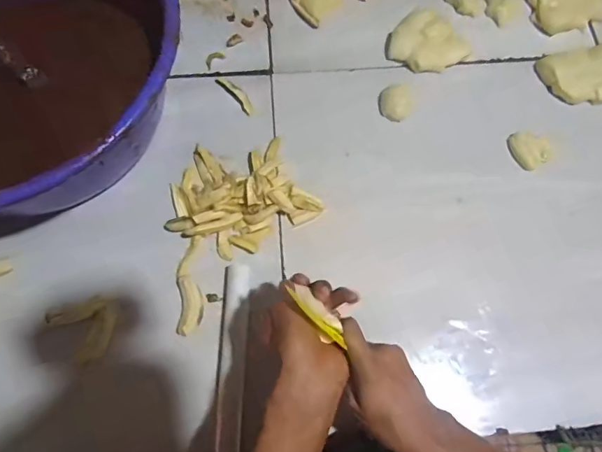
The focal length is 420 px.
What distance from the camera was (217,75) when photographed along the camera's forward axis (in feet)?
2.015

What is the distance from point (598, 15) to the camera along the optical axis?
2.056 ft

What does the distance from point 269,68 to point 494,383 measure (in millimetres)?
594

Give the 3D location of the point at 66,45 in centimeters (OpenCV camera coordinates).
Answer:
(-33.8, -26.1, 61.0)

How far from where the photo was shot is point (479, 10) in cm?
64.2

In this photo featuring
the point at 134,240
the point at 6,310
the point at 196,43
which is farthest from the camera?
the point at 134,240

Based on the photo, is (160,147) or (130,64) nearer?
(130,64)

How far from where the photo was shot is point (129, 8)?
59.7 centimetres

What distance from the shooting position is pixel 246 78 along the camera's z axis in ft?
2.014

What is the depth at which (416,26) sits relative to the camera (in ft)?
2.037

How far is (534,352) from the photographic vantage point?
62.0cm

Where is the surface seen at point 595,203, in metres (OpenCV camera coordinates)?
(0.383, -0.029, 0.542)

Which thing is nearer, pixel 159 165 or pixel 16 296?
pixel 16 296

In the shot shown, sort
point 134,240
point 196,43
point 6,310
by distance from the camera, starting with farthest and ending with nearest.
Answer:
point 134,240
point 196,43
point 6,310

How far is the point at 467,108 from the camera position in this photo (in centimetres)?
61.0

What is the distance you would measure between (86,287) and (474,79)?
26.04 inches

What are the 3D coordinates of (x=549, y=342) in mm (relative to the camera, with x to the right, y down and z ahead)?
(357, 167, 604)

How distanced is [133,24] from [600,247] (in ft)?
2.313

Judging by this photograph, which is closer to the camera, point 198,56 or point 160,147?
point 198,56

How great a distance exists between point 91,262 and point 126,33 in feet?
1.145

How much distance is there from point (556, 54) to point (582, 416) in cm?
51.3

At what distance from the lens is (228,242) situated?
0.526 metres

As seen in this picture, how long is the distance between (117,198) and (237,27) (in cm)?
33.2
